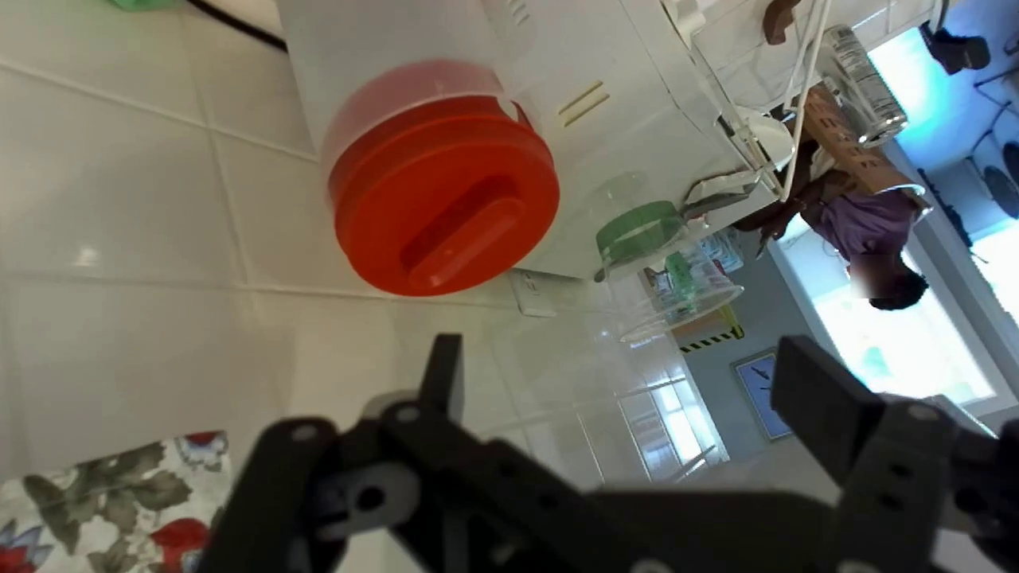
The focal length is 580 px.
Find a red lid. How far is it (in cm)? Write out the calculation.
Pixel: (443, 185)
Opposite edges: (336, 232), (552, 161)
Span in the image = √((552 - 336)² + (232 - 161)²) = 227 px
True span ≈ 10.8 cm
Depth = focal length · true span / span in the image = 580 · 10.8 / 227 = 27.6 cm
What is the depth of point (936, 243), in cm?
423.0
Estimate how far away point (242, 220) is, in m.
0.340
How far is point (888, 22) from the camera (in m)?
0.807
